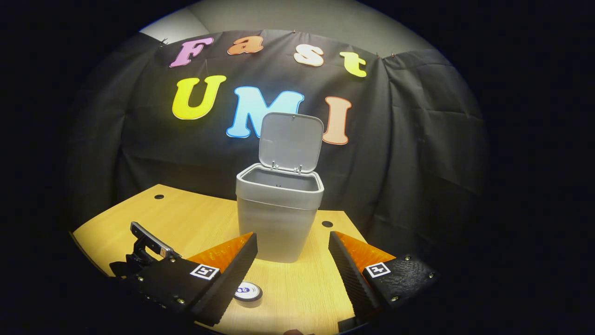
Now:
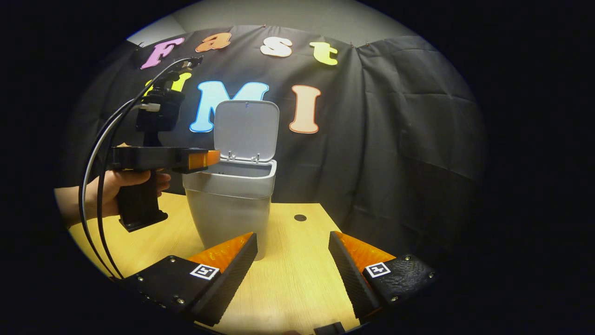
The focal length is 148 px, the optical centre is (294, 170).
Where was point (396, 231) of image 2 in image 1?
[409, 240]
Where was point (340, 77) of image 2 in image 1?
[369, 89]
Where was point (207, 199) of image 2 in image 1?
[258, 207]
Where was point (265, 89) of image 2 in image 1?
[301, 98]
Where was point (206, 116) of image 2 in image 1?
[243, 122]
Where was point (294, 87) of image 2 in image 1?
[327, 98]
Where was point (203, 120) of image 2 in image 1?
[240, 125]
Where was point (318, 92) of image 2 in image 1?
[349, 104]
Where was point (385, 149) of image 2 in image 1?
[407, 163]
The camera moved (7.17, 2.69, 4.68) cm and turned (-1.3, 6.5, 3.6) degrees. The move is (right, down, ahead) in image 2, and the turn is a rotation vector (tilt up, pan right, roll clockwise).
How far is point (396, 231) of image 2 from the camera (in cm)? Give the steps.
Match in image 1: (409, 240)
Lens distortion: too large to triangulate
Estimated depth ≈ 60.9 cm
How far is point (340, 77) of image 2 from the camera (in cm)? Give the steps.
Match in image 1: (369, 89)
Lens distortion: too large to triangulate
Estimated depth ≈ 69.6 cm
